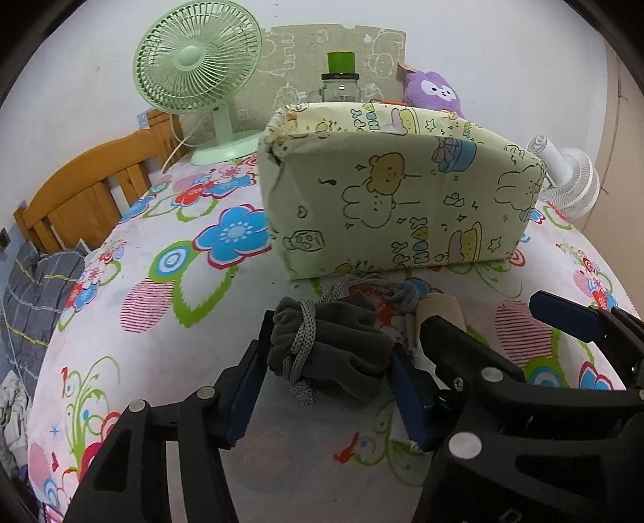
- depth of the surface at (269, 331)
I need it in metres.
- Depth: 0.105 m.
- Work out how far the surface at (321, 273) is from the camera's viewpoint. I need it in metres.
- Estimated at 0.163 m.
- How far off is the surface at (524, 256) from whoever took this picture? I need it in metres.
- 0.183 m, roughly.
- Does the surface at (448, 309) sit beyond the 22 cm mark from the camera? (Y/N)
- N.
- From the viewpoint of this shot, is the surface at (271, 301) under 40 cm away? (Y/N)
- Y.
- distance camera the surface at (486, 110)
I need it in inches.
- Roughly 18.8 in from the viewpoint.
